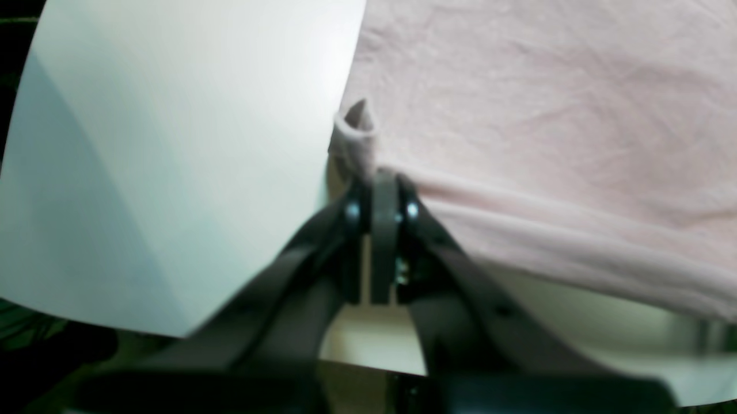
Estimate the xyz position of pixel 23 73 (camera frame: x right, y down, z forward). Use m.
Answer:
(-0.291, -0.114, 0.252)

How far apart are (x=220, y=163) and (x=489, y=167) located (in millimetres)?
223

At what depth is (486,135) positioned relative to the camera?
265 millimetres

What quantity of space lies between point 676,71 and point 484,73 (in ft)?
0.593

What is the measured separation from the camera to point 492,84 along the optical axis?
0.267 meters

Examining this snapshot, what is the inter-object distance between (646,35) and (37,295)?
56.5 cm

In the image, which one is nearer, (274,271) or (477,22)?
(274,271)

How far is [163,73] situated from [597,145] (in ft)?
1.230

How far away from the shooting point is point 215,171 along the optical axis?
255 millimetres

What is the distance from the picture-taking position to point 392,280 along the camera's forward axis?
0.338 feet

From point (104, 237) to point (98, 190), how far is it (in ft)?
0.128

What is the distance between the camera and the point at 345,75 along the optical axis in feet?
0.855

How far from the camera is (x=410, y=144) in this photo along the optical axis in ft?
0.857

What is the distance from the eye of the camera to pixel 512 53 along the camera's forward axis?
0.878 ft

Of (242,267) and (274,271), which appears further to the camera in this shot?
(242,267)

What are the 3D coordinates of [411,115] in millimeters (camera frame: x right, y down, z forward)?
(31, -79, 262)

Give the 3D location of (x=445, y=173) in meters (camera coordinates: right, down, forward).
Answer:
(0.059, -0.031, 0.259)

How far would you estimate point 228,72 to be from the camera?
257 millimetres

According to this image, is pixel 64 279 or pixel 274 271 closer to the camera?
pixel 274 271

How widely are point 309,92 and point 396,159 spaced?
9.1 centimetres

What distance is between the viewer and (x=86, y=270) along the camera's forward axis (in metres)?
0.249
